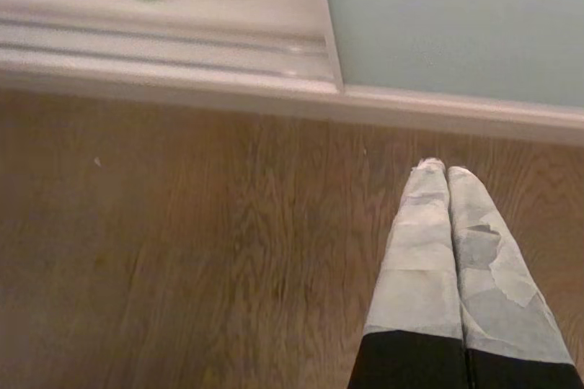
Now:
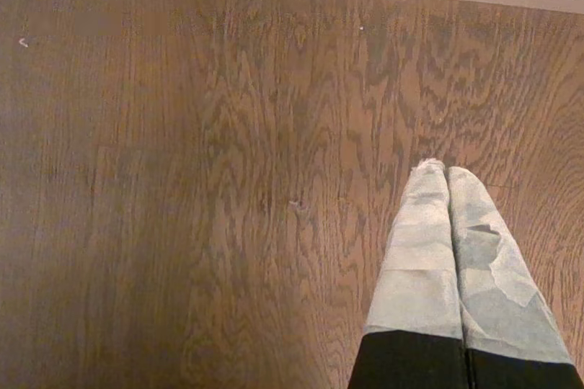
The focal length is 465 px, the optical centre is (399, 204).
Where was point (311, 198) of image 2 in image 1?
[319, 286]
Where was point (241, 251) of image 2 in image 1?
[254, 333]
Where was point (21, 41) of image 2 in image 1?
[96, 161]
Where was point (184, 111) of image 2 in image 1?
[218, 214]
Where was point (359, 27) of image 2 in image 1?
[363, 150]
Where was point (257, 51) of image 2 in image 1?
[281, 168]
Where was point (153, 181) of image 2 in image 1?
[184, 271]
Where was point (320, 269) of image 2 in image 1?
[324, 349]
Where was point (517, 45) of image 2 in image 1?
[486, 163]
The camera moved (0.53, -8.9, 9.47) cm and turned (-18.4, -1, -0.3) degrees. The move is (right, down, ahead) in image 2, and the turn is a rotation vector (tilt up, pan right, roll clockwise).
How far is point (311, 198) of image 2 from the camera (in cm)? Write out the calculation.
Same point in image 1: (319, 286)
Lens distortion: small
With the camera's turn undone = (319, 286) rotated by (18.4, 1, 0.3) degrees = (328, 135)
Disparity in y = 135 - 198 = -63 px
Pixels from centre = 135 - 204 = -69 px
Depth = (focal length * move down - pixels from centre * move ahead) / disparity = (465 * (-8.9) - (-69) * 9.47) / (-63) = (-4138.5 - (-653.43)) / (-63) = -3485.07 / (-63) = 55.3 cm
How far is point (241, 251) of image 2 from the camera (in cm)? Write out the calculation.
Same point in image 1: (254, 333)
Lens distortion: small
With the camera's turn undone = (254, 333) rotated by (18.4, 1, 0.3) degrees = (268, 180)
Disparity in y = 180 - 251 = -71 px
Pixels from centre = 180 - 204 = -24 px
Depth = (focal length * move down - pixels from centre * move ahead) / disparity = (465 * (-8.9) - (-24) * 9.47) / (-71) = (-4138.5 - (-227.28)) / (-71) = -3911.22 / (-71) = 55.1 cm
